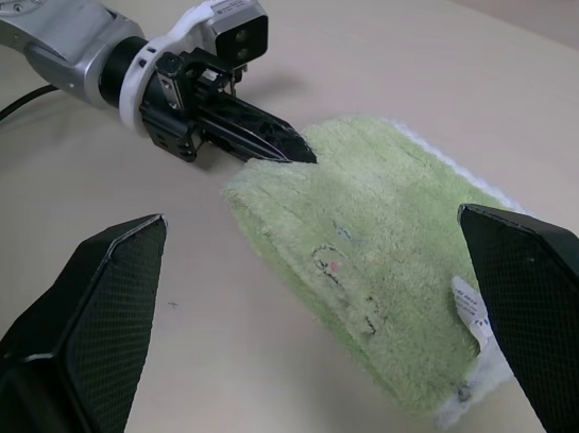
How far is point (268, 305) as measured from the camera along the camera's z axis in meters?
0.23

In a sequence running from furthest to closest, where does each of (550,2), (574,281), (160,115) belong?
(550,2)
(160,115)
(574,281)

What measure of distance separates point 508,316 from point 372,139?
0.639 ft

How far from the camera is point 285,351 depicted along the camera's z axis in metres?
0.21

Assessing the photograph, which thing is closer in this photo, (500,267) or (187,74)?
(500,267)

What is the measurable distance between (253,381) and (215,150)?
16.7 centimetres

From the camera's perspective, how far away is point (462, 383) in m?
0.18

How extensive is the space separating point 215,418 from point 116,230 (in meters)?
0.14

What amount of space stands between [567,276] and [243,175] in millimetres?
188

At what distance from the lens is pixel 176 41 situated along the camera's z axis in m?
0.24

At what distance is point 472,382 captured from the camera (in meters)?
0.18

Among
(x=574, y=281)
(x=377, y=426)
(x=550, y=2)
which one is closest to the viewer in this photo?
(x=574, y=281)

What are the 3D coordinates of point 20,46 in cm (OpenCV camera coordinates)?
(-16.3, -10.3, 24.4)

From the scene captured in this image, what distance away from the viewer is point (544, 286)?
0.240 feet

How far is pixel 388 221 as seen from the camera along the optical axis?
22.5cm

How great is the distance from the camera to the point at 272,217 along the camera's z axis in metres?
0.22

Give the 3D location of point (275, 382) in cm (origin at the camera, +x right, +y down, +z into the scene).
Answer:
(-0.7, 7.8, 20.0)

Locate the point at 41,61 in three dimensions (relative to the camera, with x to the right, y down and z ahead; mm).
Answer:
(-151, -95, 246)

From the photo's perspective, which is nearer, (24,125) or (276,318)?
(276,318)

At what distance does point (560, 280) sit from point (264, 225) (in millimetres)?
160

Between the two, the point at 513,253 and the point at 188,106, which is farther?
the point at 188,106

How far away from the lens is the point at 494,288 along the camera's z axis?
0.296ft

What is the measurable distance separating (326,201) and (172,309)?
0.327ft
